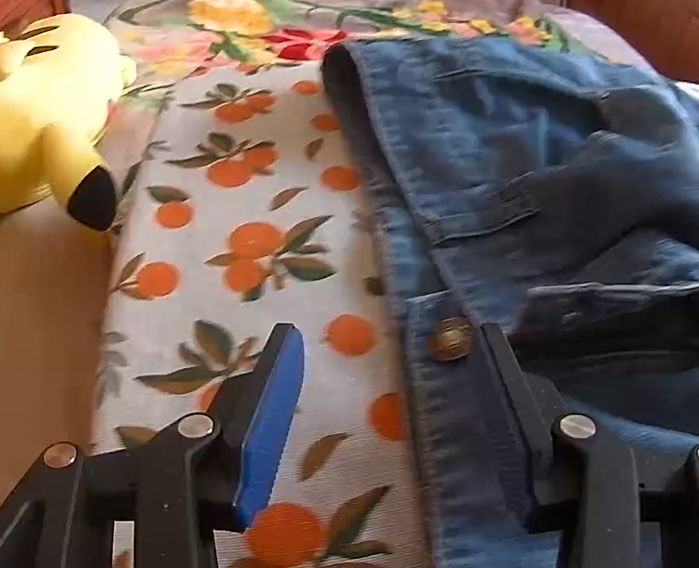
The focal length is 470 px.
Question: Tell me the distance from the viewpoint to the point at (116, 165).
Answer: Approx. 53.7cm.

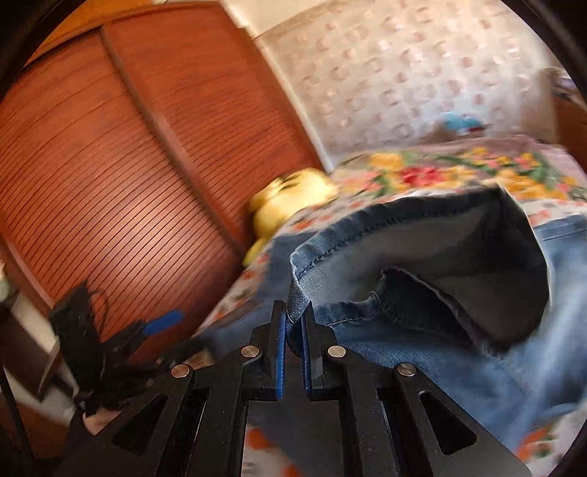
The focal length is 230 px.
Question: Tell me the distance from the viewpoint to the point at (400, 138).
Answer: Approx. 161.4cm.

